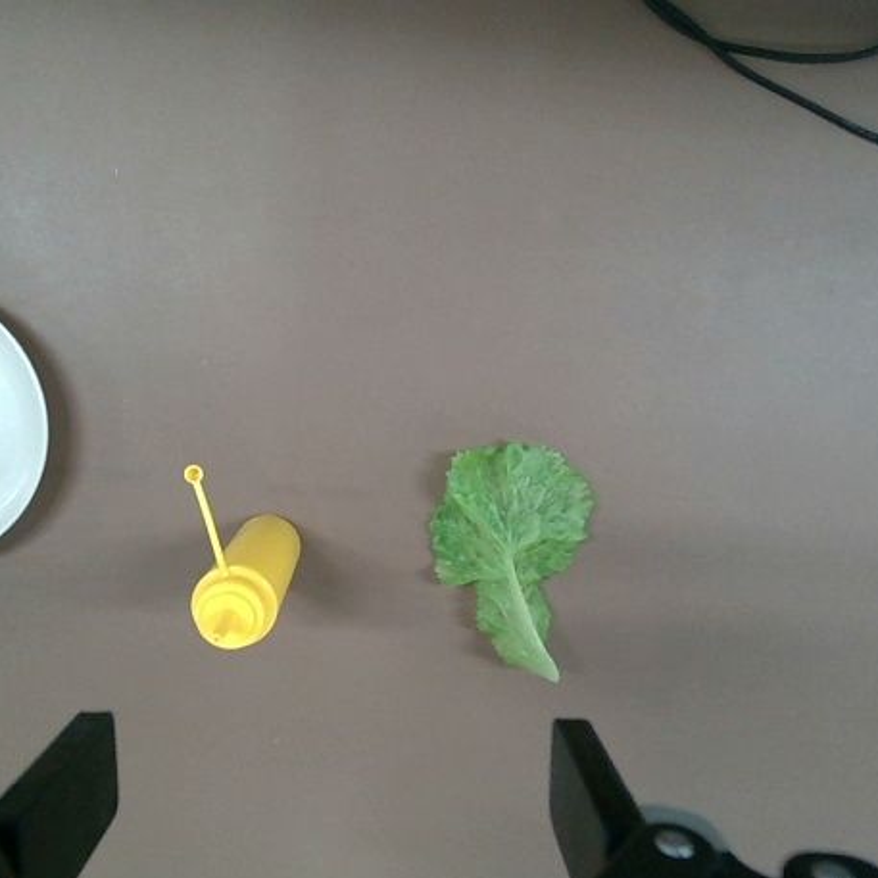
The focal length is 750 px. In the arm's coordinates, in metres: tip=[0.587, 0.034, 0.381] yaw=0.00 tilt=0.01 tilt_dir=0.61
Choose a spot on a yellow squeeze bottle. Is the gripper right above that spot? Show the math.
Yellow squeeze bottle: at (237, 596)
Going straight down, the gripper lands at: (365, 488)
Offset right in the picture: about -0.066 m
Offset up in the picture: about -0.036 m
Picture right, in the arm's axes = (cos(yaw), sin(yaw)) = (cos(0.00), sin(0.00)) = (1.000, 0.000)
Picture up, in the arm's axes = (-sin(yaw), cos(yaw)) = (0.000, 1.000)
Move = offset right * picture right + offset up * picture up = -0.066 * (1.000, 0.000) + (-0.036) * (0.000, 1.000) = (-0.066, -0.036) m
Target = tip + move = (0.587, 0.034) + (-0.066, -0.036) = (0.521, -0.002) m
Length of the move = sqrt((-0.066)^2 + (-0.036)^2) = 0.075 m
Lined up (within 0.02 m)? 0.075 >= 0.02, so no
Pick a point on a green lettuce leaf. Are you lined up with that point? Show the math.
Green lettuce leaf: at (510, 519)
Going straight down, the gripper lands at: (365, 488)
Offset right in the picture: about 0.103 m
Offset up in the picture: about -0.021 m
Picture right, in the arm's axes = (cos(yaw), sin(yaw)) = (cos(0.00), sin(0.00)) = (1.000, 0.000)
Picture up, in the arm's axes = (-sin(yaw), cos(yaw)) = (0.000, 1.000)
Move = offset right * picture right + offset up * picture up = 0.103 * (1.000, 0.000) + (-0.021) * (0.000, 1.000) = (0.103, -0.021) m
Target = tip + move = (0.587, 0.034) + (0.103, -0.021) = (0.690, 0.013) m
Length of the move = sqrt(0.103^2 + (-0.021)^2) = 0.105 m
Lined up (within 0.02 m)? 0.105 >= 0.02, so no
